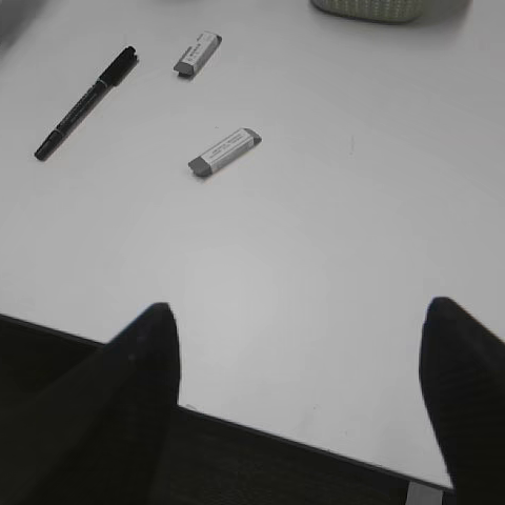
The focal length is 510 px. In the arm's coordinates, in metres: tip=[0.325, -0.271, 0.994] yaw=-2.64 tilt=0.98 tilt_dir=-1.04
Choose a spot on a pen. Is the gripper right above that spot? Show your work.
Pen: pixel (126, 60)
Spot straight below the gripper: (317, 469)
Offset right in the picture ≈ -0.163 m
Offset up in the picture ≈ 0.344 m
Picture right, in the arm's axes = (cos(yaw), sin(yaw)) = (cos(-2.64), sin(-2.64)) = (-0.877, -0.481)
Picture up, in the arm's axes = (-sin(yaw), cos(yaw)) = (0.481, -0.877)
Move = offset right × picture right + offset up × picture up = -0.163 × (-0.877, -0.481) + 0.344 × (0.481, -0.877) = (0.308, -0.223) m
Target = tip + move = (0.325, -0.271) + (0.308, -0.223) = (0.633, -0.494) m
Distance to move = √(0.308² + (-0.223)²) = 0.380 m
Lined up (within 0.02 m)? 0.380 ≥ 0.02, so no
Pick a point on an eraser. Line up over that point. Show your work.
Eraser: pixel (234, 146)
Spot straight below the gripper: (317, 469)
Offset right in the picture ≈ -0.060 m
Offset up in the picture ≈ 0.238 m
Picture right, in the arm's axes = (cos(yaw), sin(yaw)) = (cos(-2.64), sin(-2.64)) = (-0.877, -0.481)
Picture up, in the arm's axes = (-sin(yaw), cos(yaw)) = (0.481, -0.877)
Move = offset right × picture right + offset up × picture up = -0.060 × (-0.877, -0.481) + 0.238 × (0.481, -0.877) = (0.167, -0.180) m
Target = tip + move = (0.325, -0.271) + (0.167, -0.180) = (0.492, -0.451) m
Distance to move = √(0.167² + (-0.180)²) = 0.246 m
Lined up already (within 0.02 m)? 0.246 ≥ 0.02, so no
